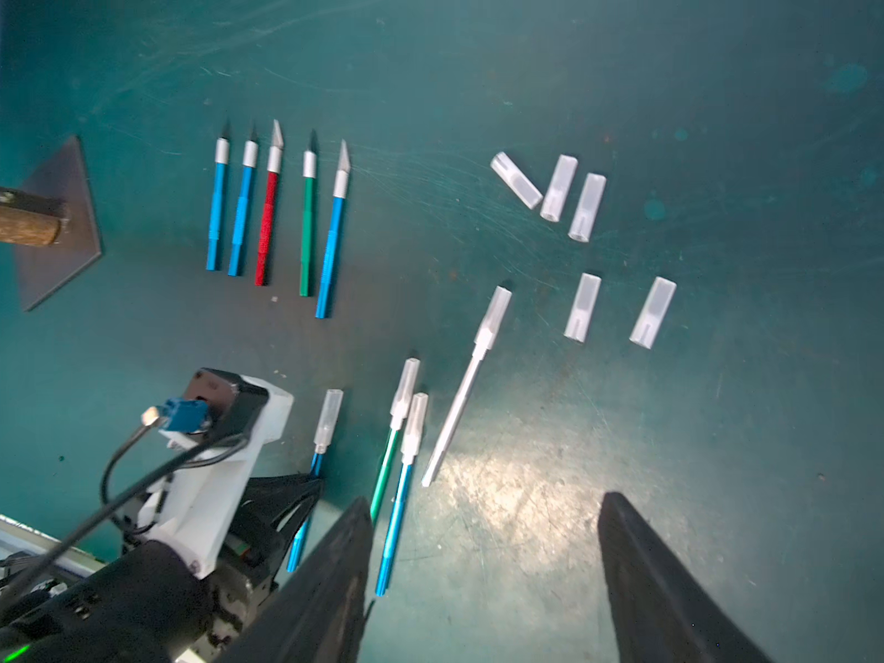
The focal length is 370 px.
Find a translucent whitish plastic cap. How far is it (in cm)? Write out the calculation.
Location: (332, 401)
Edge pixels: (319, 453), (335, 390)
Size in the image = sqrt((335 - 319)**2 + (453 - 390)**2) = 65 px
True size ~ 4.9 cm
Distance from the camera = focal length * true size / size in the image = 370 * 4.9 / 65 = 27.9 cm
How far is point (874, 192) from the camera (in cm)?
20.2
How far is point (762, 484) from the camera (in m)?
0.211
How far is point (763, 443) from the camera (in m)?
0.212
